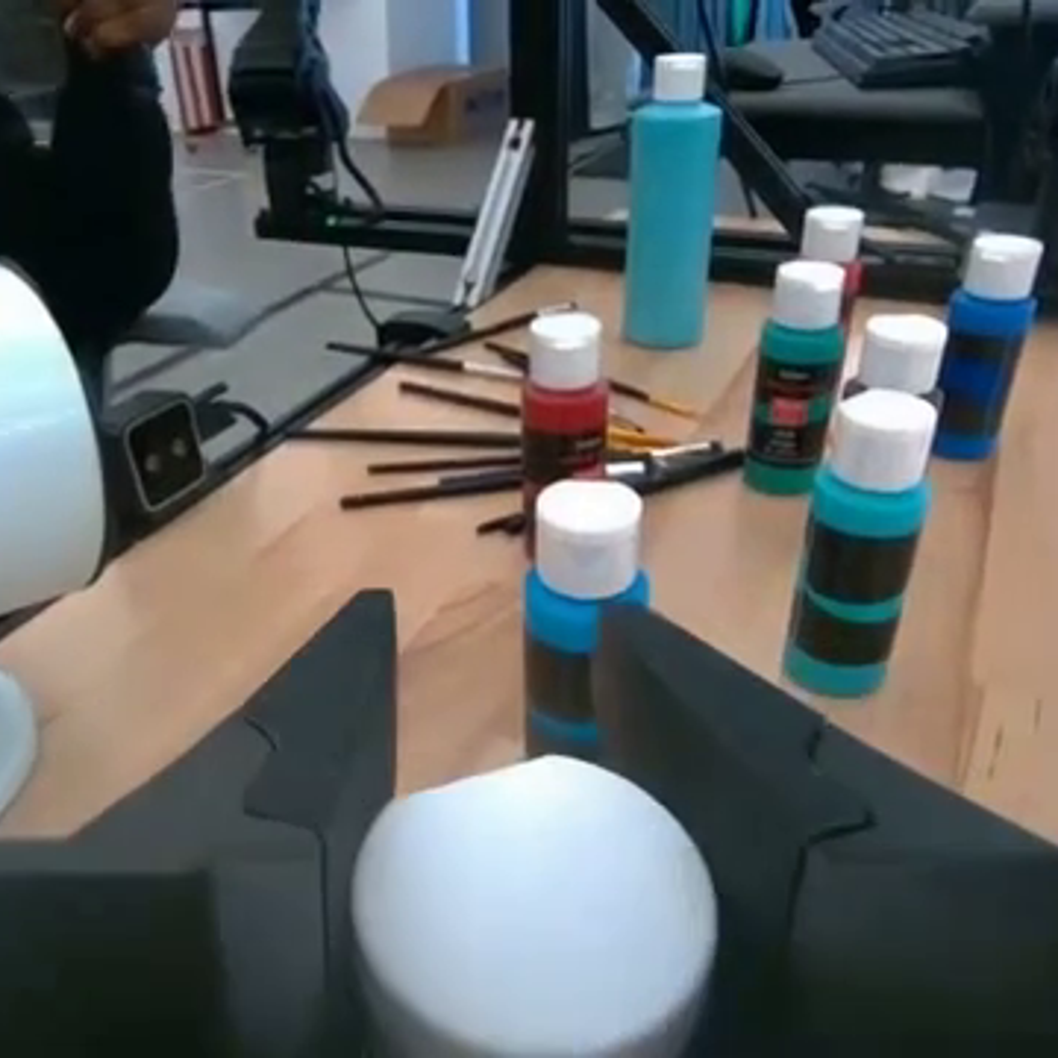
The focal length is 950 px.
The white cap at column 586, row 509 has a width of 2.6 centimeters.
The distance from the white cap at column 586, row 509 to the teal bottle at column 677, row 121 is 36.7 centimeters.
